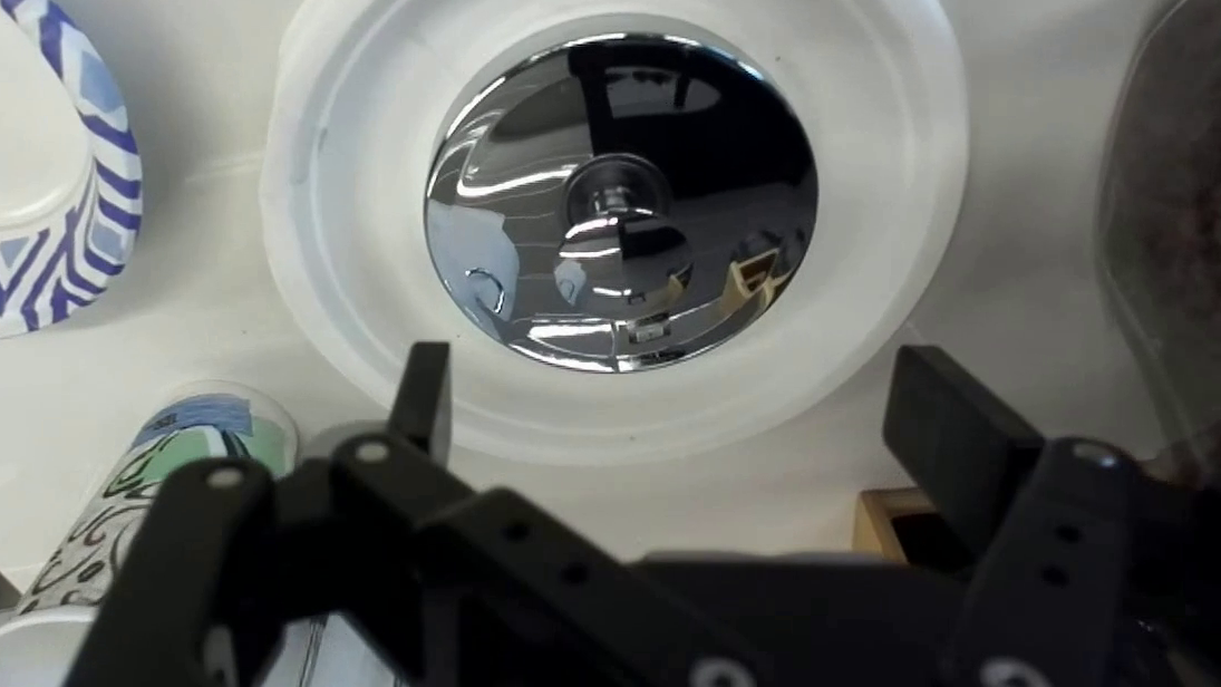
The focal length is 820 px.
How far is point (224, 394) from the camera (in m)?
0.333
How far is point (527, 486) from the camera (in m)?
0.373
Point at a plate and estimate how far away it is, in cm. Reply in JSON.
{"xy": [340, 164], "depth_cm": 26.8}
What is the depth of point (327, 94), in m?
0.246
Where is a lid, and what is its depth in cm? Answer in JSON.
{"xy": [619, 276], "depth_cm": 28.6}
